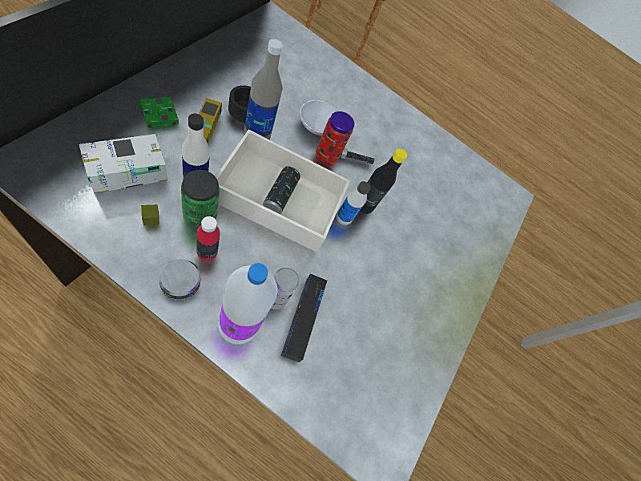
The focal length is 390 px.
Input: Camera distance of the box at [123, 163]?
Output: 34.6 inches
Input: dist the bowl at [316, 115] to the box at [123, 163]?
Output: 22.9 inches
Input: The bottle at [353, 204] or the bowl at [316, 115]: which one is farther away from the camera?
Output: the bowl
